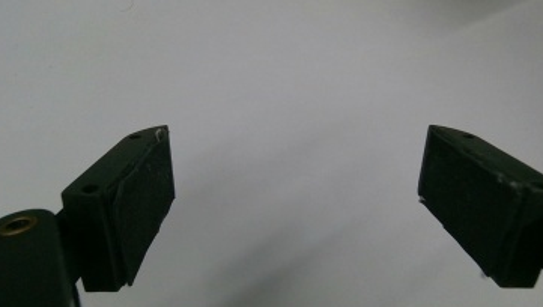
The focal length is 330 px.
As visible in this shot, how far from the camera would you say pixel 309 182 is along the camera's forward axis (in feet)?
0.519

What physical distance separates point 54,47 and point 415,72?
22.1 cm

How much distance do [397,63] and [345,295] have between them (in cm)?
14.7

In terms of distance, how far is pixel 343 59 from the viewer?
0.206 m

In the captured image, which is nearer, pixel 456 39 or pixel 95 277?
pixel 95 277

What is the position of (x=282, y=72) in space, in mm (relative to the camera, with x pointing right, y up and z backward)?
(6, 49, -196)

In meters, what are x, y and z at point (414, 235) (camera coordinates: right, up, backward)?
(0.065, -0.037, -0.148)

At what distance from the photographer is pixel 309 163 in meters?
0.164

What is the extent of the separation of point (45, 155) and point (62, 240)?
11.4cm

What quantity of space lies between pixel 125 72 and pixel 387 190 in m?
0.156

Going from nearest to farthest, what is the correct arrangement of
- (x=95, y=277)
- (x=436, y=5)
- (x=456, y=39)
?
(x=95, y=277)
(x=456, y=39)
(x=436, y=5)

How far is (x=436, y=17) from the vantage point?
238 mm

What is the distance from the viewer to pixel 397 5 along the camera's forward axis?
24.2 cm

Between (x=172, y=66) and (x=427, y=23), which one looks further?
(x=427, y=23)

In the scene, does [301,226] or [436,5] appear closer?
[301,226]

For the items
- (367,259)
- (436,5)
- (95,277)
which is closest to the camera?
(95,277)

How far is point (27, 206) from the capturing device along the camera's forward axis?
0.142m

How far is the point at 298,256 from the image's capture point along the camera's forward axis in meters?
0.140

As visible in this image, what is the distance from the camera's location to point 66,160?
0.508ft

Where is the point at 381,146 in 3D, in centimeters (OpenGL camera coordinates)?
(5.9, 0.4, -17.3)

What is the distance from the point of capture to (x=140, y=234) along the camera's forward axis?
81 mm
